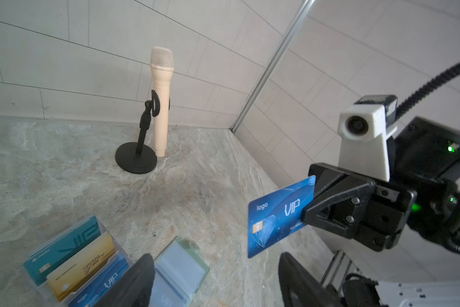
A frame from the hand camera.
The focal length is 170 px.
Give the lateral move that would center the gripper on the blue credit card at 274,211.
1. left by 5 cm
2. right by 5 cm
2
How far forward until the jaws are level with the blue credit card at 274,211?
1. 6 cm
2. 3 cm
1
